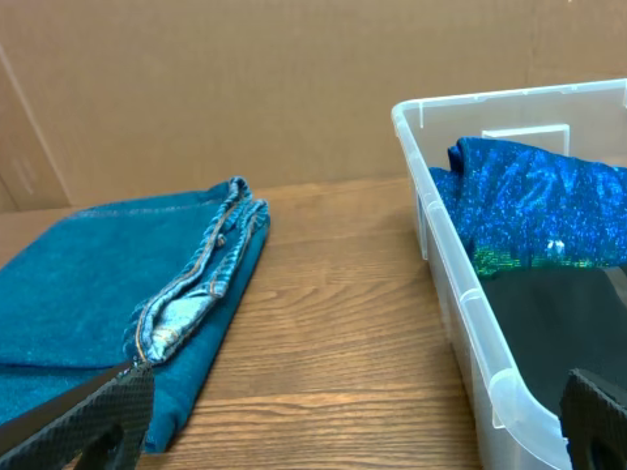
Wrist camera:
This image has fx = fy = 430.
Question: ok so the spot at pixel 26,209 and the spot at pixel 144,78, which one is further away from the camera in this shot
1) the spot at pixel 26,209
2) the spot at pixel 144,78
Answer: 1)

Question: Estimate, in the real 3D scene, the distance from the spot at pixel 55,73 to the spot at pixel 226,99.
1) 226 millimeters
2) 134 millimeters
Answer: 1)

Question: What's the spatial distance between the spot at pixel 26,209 and the spot at pixel 144,78?
1) 67 millimeters
2) 308 millimeters
3) 663 millimeters
4) 143 millimeters
Answer: 2)

